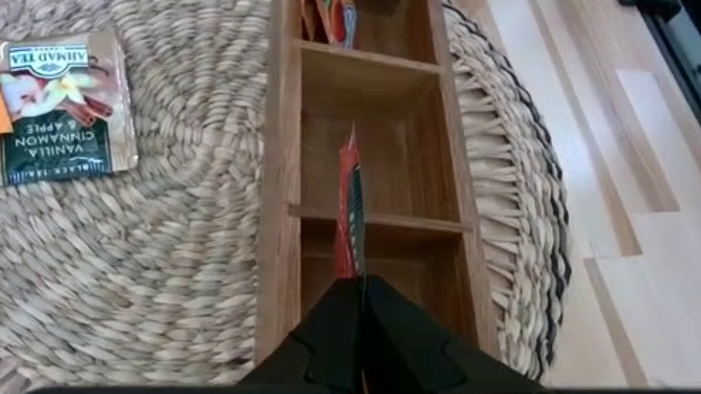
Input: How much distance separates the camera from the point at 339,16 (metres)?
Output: 0.22 m
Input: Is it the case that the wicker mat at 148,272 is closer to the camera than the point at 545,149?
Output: yes
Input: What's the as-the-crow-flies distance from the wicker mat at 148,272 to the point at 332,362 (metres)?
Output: 0.14 m
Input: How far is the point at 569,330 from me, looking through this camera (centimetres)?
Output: 24 cm
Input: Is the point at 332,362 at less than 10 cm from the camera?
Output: yes
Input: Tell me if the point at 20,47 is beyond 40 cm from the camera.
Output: no
